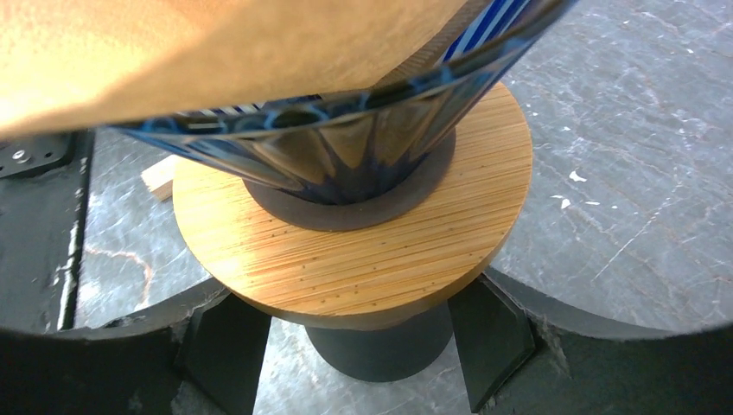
> how far away is pixel (705, 66) from the camera in this shot
A. 15.0cm
B. 30.3cm
B. 30.3cm
> What is the depth value of pixel (404, 304)?
A. 7.6cm
B. 11.7cm
A. 7.6cm
> Determine whether pixel (247, 225) or pixel (302, 336) is closer to the camera.
A. pixel (247, 225)
B. pixel (302, 336)
A. pixel (247, 225)
> How far back from the lens is pixel (713, 297)?
A. 78.6cm
B. 153.1cm
C. 20.7cm
D. 40.3cm
C. 20.7cm
> What distance separates pixel (633, 213) from the camera?
A. 14.3cm
B. 8.5cm
C. 24.0cm
C. 24.0cm
> Range to pixel (363, 320)?
A. 8.0cm
B. 4.5cm
A. 8.0cm
